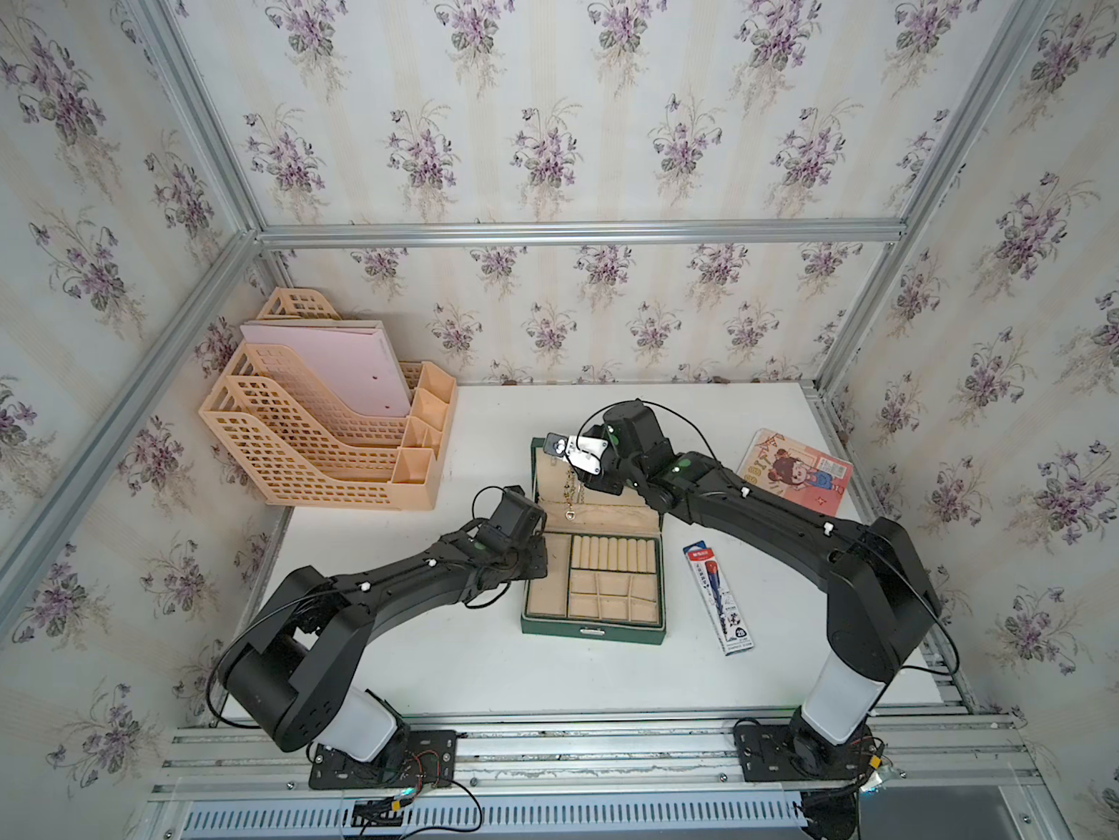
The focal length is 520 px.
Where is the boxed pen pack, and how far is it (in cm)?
(733, 636), 85.0 cm
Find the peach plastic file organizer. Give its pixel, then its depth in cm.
(274, 419), 95.3 cm
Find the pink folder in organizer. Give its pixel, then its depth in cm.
(362, 375), 97.0 cm
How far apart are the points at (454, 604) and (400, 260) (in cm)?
71.6
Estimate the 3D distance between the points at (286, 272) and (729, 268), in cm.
88.5
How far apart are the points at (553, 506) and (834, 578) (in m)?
0.527
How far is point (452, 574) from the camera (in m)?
0.588
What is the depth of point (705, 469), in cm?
63.4
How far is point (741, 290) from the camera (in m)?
1.099
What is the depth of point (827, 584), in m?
0.472
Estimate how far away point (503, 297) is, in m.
1.108
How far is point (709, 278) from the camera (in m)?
1.083
